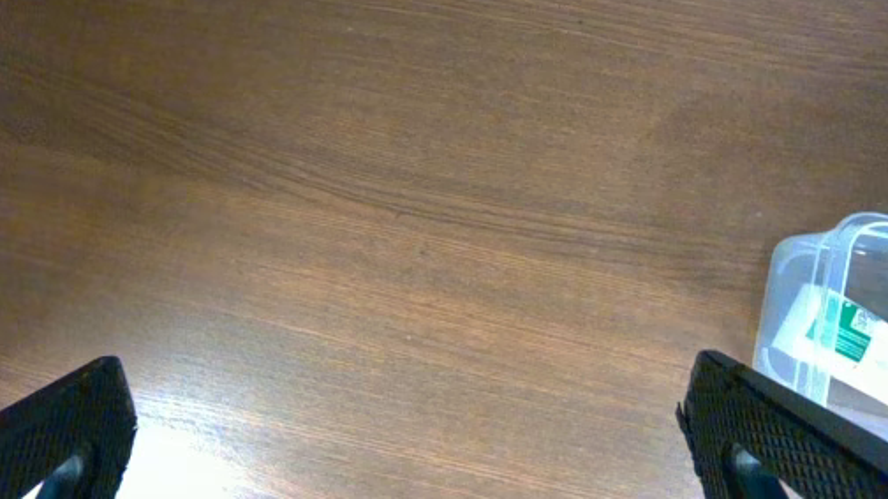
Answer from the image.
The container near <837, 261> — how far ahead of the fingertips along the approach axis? Roughly 20.8 cm.
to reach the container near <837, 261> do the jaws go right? Yes.
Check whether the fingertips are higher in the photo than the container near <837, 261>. No.
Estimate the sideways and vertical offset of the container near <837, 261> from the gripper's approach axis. 24.8 cm right; 11.5 cm down.
